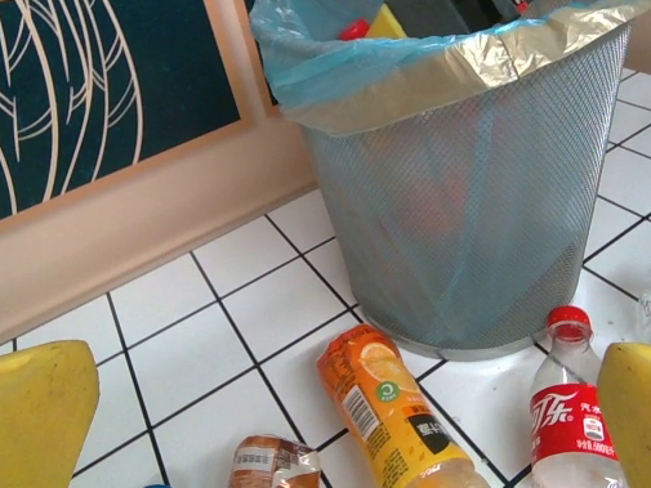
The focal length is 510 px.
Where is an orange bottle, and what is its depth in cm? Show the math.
Pixel: (411, 452)
Opposite edges: (361, 447), (427, 402)
Apparent size = √((427 − 361)² + (447 − 402)²) = 80 px
Real size ≈ 5.3 cm
Depth = focal length × real size ÷ apparent size = 510 × 5.3 ÷ 80 = 33.8 cm
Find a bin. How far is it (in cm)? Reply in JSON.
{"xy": [458, 146], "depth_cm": 27.7}
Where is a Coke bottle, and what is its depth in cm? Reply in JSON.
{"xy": [571, 448], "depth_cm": 29.4}
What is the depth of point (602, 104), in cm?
28.7
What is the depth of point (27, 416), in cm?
7.5
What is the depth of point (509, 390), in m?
0.39
